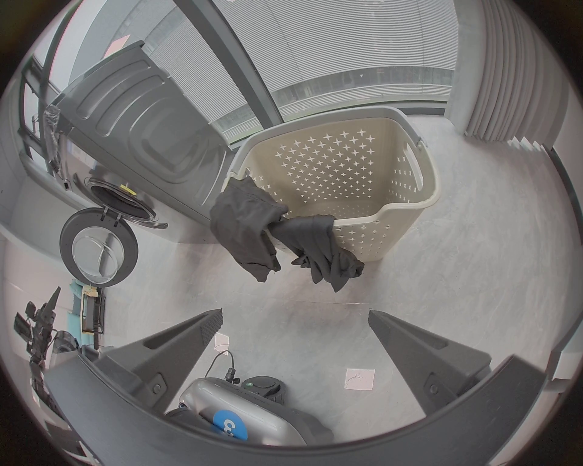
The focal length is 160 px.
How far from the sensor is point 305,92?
68.3cm

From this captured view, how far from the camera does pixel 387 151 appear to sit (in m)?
0.321

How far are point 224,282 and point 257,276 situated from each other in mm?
371

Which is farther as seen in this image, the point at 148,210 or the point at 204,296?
the point at 204,296

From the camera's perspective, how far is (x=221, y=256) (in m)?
0.718

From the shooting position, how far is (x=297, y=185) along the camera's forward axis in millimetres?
529

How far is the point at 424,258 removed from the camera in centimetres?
40.1

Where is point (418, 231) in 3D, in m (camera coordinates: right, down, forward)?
(0.418, -0.003, 0.438)

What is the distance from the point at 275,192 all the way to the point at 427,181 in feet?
1.320

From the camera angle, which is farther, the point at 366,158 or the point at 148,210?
the point at 148,210

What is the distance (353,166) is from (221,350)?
2.757 feet

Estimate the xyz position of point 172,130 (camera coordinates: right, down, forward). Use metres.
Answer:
(-0.386, -0.328, 0.374)

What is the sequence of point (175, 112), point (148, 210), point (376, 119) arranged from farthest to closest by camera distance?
point (148, 210), point (175, 112), point (376, 119)

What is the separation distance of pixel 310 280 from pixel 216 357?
21.30 inches

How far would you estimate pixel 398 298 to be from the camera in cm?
39.5

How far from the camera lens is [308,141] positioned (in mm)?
359

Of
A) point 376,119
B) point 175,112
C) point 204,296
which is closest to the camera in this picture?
point 376,119

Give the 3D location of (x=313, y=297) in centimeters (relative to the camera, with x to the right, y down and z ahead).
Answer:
(7.1, 21.7, 49.4)

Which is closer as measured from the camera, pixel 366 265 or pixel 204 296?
pixel 366 265

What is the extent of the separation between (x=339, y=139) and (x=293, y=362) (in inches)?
26.40

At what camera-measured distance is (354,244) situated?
0.971 ft

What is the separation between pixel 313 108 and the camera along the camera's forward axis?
0.772 metres

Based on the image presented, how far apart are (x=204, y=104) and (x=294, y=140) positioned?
856mm
